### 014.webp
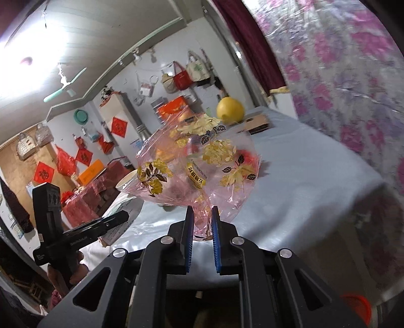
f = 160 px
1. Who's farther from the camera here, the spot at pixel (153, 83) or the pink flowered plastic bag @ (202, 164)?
the spot at pixel (153, 83)
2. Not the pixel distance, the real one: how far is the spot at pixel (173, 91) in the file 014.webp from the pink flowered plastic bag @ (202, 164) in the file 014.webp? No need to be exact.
about 2.6 m
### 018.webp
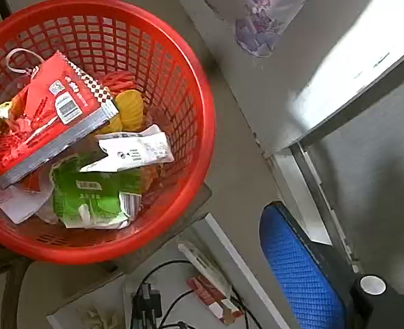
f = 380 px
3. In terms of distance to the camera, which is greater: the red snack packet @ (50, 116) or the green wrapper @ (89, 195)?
the green wrapper
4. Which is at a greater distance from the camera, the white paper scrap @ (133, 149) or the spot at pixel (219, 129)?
the spot at pixel (219, 129)
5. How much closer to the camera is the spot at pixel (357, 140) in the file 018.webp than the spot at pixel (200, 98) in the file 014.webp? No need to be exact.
1.9 m
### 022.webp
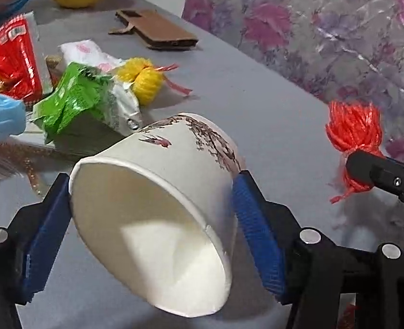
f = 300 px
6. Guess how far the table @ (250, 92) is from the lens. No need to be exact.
about 0.4 m
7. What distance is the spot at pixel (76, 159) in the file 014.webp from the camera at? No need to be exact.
about 2.1 m
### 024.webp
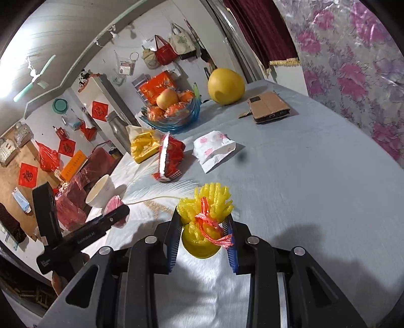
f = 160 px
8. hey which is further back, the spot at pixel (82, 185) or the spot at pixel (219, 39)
the spot at pixel (219, 39)
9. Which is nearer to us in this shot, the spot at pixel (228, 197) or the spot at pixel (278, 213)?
the spot at pixel (228, 197)
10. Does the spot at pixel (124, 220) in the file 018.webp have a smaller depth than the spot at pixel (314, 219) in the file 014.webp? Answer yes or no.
no
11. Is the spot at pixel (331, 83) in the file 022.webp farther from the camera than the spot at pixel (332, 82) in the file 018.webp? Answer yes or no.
yes
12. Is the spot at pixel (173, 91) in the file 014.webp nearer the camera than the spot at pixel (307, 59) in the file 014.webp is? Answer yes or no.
no
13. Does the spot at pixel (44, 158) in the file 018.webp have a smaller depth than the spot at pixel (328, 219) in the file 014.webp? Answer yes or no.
no
